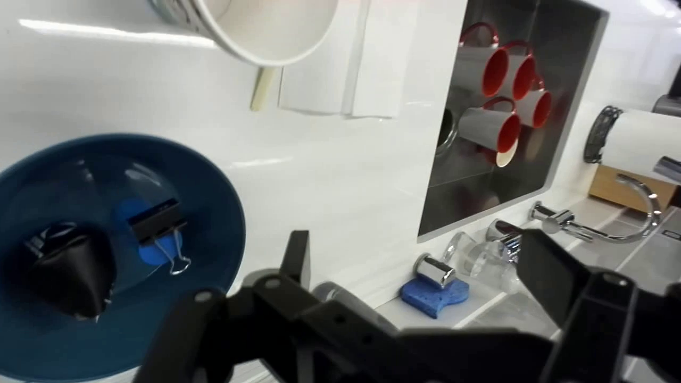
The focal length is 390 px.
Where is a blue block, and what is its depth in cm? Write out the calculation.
Location: (429, 298)
Edges: (401, 297), (466, 299)
Span in pixels = √((466 − 401)² + (299 − 297)²) = 65 px
Real span ≈ 11.7 cm
Distance = focal length × real span / span in pixels = 390 × 11.7 / 65 = 70.2 cm
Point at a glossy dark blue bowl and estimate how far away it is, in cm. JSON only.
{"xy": [69, 184], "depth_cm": 27.8}
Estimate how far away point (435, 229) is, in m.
0.708
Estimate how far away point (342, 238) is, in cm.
51.0
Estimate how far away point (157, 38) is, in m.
0.284
